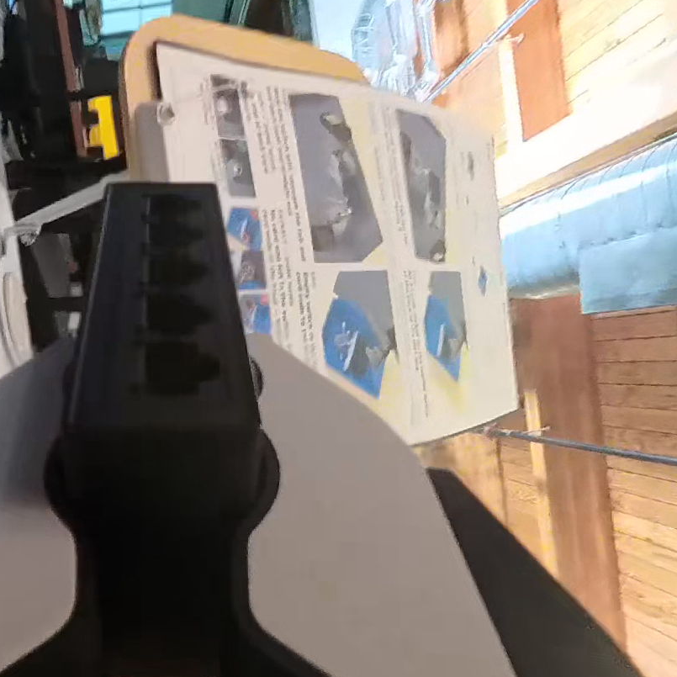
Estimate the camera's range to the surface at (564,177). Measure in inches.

It's about 153.8 in away.

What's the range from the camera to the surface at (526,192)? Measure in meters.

4.146 m, roughly.

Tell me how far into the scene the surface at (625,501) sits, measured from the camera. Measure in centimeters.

Close to 446.3 cm.

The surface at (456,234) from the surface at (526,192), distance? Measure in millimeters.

They're about 3643 mm apart.

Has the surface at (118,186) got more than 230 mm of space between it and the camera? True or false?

False.

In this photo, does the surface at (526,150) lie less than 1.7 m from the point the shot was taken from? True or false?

False.

